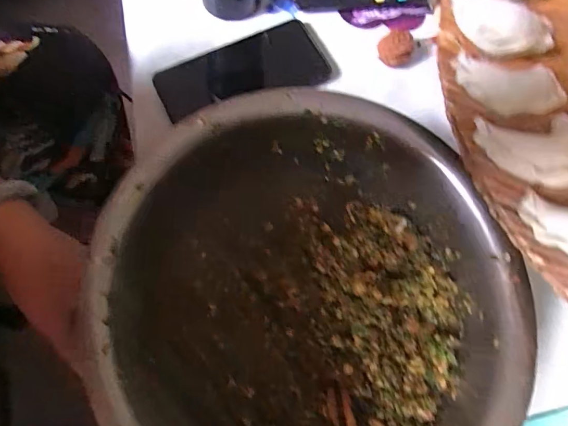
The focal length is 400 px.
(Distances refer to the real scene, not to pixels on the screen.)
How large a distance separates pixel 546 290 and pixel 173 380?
1.045ft

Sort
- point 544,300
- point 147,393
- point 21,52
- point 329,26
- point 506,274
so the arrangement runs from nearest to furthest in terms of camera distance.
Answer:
point 506,274 → point 147,393 → point 21,52 → point 544,300 → point 329,26

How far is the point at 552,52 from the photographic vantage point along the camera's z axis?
0.823ft

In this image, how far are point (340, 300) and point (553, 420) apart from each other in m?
0.198

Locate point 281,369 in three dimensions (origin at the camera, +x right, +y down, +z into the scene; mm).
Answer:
(-3, 114, 301)

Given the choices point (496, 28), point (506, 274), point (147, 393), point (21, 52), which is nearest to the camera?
point (496, 28)

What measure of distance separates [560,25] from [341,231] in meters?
0.203

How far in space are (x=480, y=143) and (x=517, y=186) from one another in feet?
0.101

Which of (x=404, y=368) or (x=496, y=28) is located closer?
(x=496, y=28)

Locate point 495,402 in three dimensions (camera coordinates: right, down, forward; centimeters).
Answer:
(12.1, 10.8, 24.5)

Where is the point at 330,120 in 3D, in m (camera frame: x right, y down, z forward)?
(0.034, -0.068, 0.290)

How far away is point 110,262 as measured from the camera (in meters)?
0.239

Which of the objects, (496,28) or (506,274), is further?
(506,274)

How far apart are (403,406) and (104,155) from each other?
37.8cm

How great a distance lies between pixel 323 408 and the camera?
28.5cm

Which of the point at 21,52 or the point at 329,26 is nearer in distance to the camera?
the point at 21,52

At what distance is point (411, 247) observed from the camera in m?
0.317

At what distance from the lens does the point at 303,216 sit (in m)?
0.339

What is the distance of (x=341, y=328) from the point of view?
0.295m

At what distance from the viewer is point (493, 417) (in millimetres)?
242

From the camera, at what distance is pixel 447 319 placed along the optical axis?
30.4cm

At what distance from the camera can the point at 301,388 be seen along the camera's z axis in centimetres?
29.5

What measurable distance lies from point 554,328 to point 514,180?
19.8 centimetres
